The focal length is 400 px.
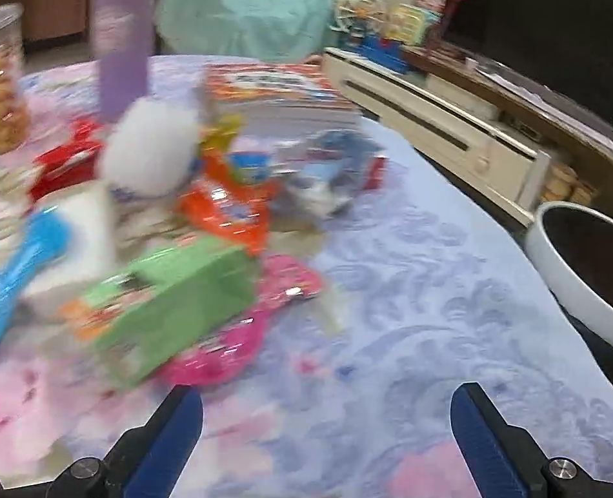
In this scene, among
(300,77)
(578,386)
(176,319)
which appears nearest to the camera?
(176,319)

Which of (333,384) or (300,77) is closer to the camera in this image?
(333,384)

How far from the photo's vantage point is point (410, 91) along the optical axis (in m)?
1.466

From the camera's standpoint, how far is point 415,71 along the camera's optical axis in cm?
152.0

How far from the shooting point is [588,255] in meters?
0.371

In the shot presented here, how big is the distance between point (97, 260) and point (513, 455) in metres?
0.191

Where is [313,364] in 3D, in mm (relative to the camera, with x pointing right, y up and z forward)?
(3, -57, 191)

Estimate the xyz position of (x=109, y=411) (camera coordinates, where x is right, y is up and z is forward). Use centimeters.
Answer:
(-9.0, -7.1, 15.4)

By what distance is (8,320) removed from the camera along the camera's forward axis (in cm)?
17.6

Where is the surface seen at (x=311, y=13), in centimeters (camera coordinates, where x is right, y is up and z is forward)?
(1.5, 114.5, 169.3)

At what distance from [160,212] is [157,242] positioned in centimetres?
3.2

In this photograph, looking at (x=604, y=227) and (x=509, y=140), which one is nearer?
(x=604, y=227)

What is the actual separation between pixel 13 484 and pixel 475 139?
1468 millimetres

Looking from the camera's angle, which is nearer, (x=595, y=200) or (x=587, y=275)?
(x=587, y=275)

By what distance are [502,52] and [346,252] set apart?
144.4 cm

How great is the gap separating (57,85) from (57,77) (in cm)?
5.3

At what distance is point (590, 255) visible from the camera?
0.370 meters

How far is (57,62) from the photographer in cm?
224.4

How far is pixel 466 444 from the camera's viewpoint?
0.310 ft

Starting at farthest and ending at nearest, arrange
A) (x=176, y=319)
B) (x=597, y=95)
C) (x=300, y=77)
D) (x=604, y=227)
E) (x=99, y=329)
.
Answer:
(x=597, y=95), (x=300, y=77), (x=604, y=227), (x=176, y=319), (x=99, y=329)

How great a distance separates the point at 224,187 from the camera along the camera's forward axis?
0.248 meters

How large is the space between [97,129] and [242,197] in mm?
124

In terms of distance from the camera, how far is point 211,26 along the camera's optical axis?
1.666 metres
